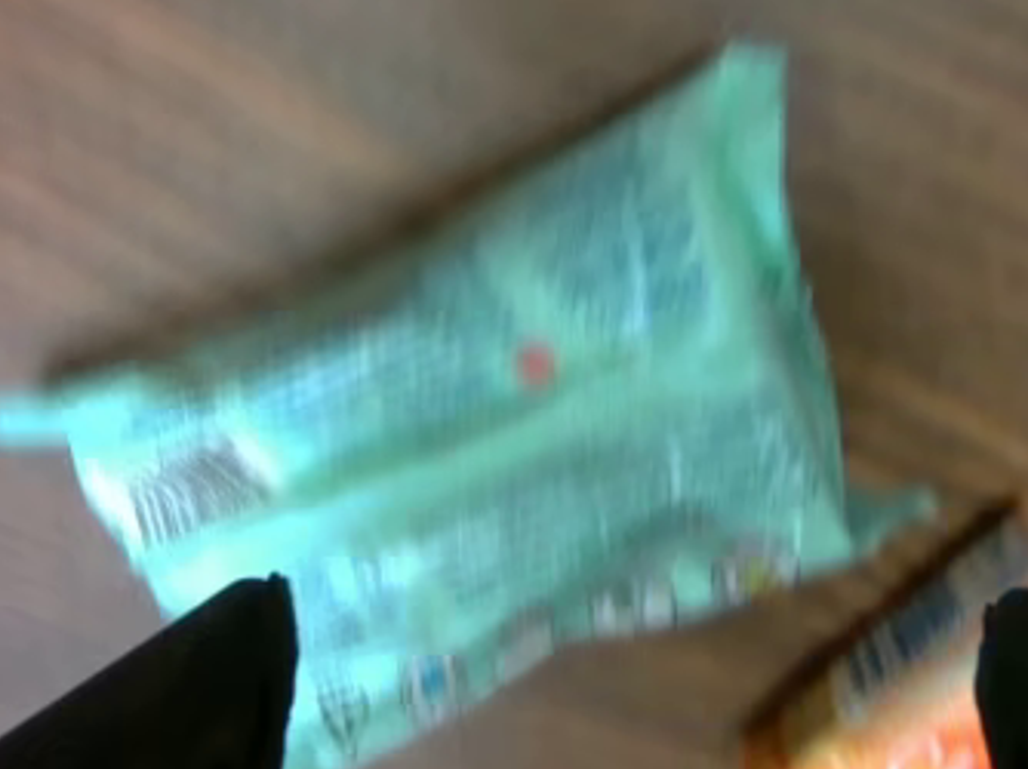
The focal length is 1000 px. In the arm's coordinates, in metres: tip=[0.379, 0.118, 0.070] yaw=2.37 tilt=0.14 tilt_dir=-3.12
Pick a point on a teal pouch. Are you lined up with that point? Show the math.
Teal pouch: pixel (506, 441)
Spot straight below the gripper: (607, 366)
Offset right in the picture ≈ -0.016 m
Offset up in the picture ≈ -0.014 m
Picture right, in the arm's axes = (cos(yaw), sin(yaw)) = (cos(2.37), sin(2.37)) = (-0.717, 0.697)
Picture up, in the arm's axes = (-sin(yaw), cos(yaw)) = (-0.697, -0.717)
Move = offset right × picture right + offset up × picture up = -0.016 × (-0.717, 0.697) + (-0.014) × (-0.697, -0.717) = (0.021, -0.001) m
Goal = tip + move = (0.379, 0.118) + (0.021, -0.001) = (0.400, 0.117) m
Length of the move = √(0.021² + (-0.001)²) = 0.021 m
Lined up (within 0.02 m)? 0.021 ≥ 0.02, so no
